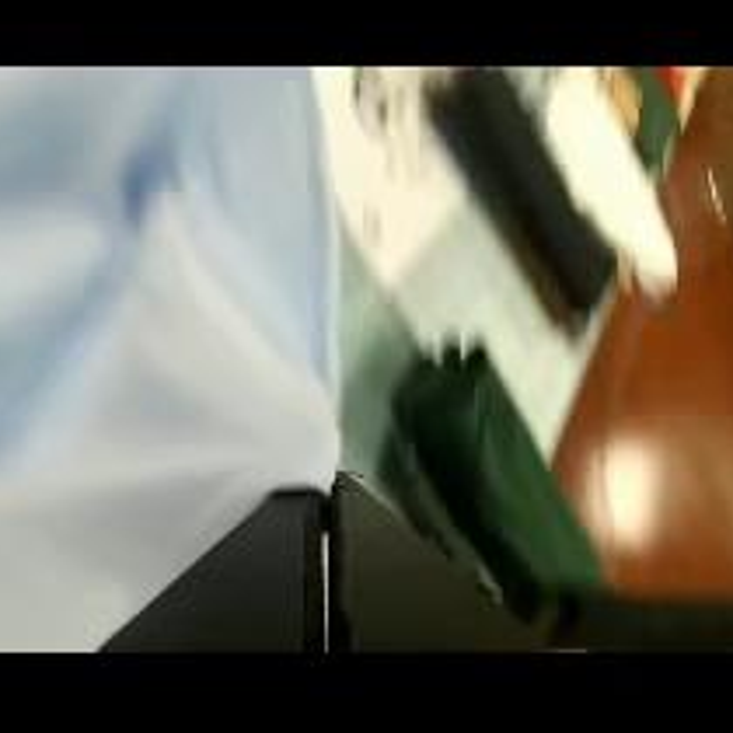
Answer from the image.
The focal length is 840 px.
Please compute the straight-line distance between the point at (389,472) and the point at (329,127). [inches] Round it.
15 in
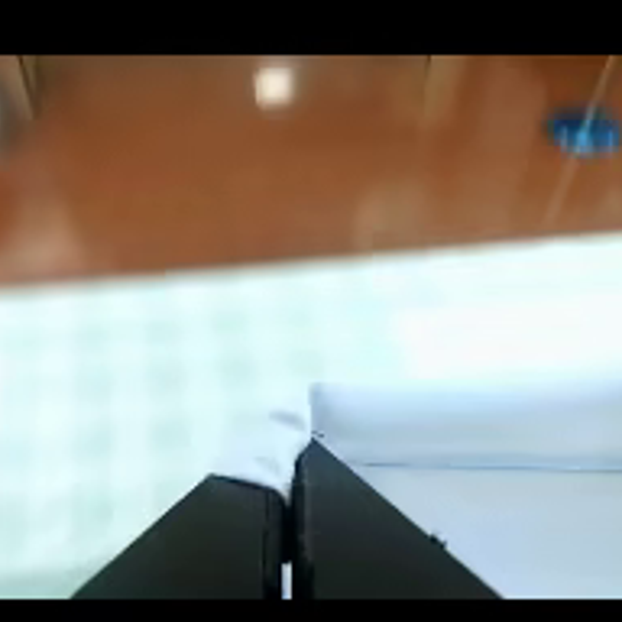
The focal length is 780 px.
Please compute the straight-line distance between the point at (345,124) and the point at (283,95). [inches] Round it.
4 in
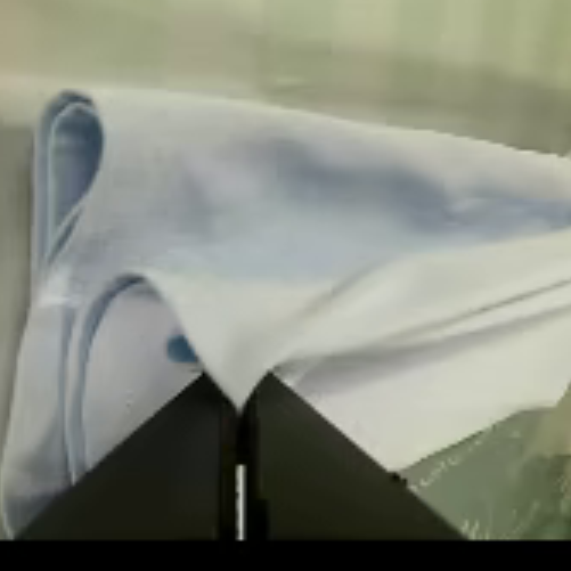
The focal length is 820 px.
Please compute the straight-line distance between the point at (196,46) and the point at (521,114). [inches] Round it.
10 in
